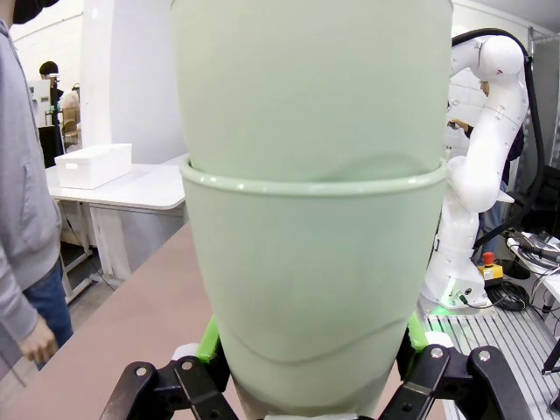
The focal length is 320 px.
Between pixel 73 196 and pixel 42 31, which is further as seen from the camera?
pixel 42 31

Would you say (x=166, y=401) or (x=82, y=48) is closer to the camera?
(x=166, y=401)

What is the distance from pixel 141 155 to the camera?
7.302 ft

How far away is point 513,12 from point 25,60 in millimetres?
6180

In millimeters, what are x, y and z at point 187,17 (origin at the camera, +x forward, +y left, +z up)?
(56, 20, 41)

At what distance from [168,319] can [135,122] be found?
198.5cm

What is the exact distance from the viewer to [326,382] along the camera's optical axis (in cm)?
8.7

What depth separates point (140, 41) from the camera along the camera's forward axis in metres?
1.917

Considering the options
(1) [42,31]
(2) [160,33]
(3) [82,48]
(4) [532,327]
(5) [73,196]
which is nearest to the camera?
(4) [532,327]

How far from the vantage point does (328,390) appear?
88 millimetres

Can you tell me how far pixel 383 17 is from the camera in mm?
48

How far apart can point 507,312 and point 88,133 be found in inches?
95.74

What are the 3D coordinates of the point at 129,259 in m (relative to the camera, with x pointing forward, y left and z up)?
(2.010, 1.047, -0.302)

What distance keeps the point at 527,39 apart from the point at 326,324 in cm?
493.4

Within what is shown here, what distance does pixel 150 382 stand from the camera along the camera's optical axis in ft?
0.274

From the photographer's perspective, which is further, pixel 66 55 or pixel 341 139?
pixel 66 55

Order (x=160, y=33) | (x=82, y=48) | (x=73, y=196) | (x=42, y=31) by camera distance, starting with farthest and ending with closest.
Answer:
(x=42, y=31), (x=160, y=33), (x=82, y=48), (x=73, y=196)

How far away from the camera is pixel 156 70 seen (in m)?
2.207

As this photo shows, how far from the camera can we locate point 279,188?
0.062 metres

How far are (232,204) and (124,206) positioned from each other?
1.197m

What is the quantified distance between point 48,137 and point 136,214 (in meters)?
0.940

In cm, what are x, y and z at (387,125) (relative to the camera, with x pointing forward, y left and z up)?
(5.8, -2.1, 1.8)

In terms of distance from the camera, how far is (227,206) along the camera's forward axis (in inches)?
2.63
